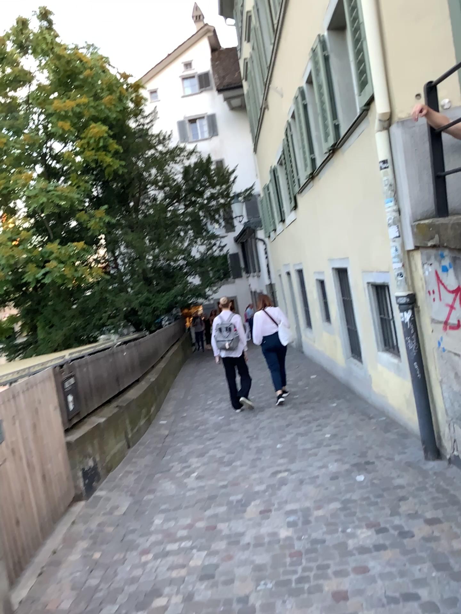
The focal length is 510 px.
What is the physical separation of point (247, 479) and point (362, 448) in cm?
112

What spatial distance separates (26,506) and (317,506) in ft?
6.67

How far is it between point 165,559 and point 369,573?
4.31 feet

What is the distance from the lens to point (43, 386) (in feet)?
13.7

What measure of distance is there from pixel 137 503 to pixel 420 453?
95.2 inches

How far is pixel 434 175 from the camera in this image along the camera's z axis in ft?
12.5

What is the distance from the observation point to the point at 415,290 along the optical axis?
407 cm

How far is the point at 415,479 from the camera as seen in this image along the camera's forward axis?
12.4ft

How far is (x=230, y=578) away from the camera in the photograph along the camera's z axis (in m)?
2.91

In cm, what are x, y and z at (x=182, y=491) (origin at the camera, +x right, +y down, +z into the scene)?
(-41, 166, 441)

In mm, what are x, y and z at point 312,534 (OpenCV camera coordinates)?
(523, 1484, 3230)

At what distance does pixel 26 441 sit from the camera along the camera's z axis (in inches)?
145

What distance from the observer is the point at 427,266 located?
155 inches

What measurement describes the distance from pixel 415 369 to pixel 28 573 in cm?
321

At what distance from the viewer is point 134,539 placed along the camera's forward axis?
12.0ft

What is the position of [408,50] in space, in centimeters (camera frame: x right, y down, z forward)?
(133, -186, 379)

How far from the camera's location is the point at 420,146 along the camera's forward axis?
3.83 metres
